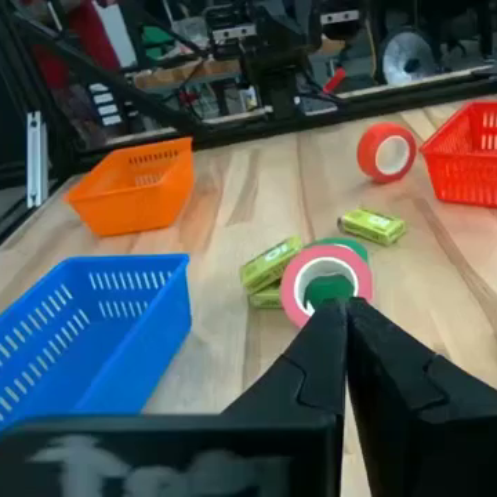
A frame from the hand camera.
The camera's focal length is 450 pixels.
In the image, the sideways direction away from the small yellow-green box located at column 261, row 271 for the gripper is right.
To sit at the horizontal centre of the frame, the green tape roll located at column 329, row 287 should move left.
